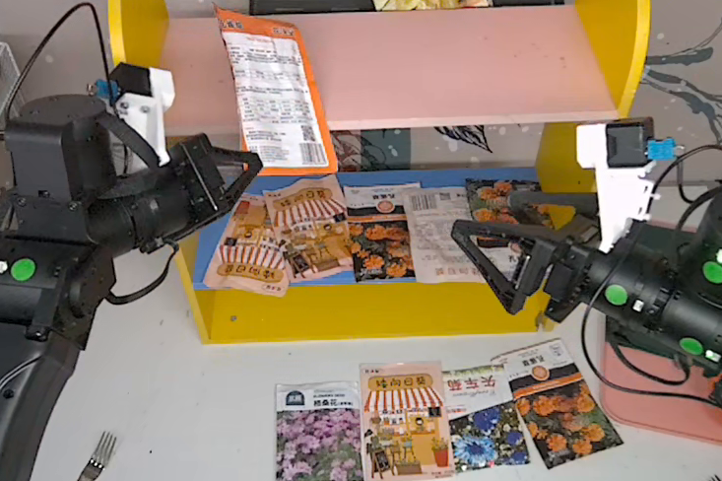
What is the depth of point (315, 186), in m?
1.035
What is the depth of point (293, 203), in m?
1.006
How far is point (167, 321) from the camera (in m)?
1.061
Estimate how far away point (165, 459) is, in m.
0.922
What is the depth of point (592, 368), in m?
0.519
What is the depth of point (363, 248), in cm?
96.0
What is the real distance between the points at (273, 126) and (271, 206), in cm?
31.6
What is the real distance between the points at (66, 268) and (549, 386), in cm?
72.6
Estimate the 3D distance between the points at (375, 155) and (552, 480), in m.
0.606
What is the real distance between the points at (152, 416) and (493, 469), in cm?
45.2
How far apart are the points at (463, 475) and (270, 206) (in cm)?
44.3
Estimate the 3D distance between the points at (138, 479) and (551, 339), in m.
0.600
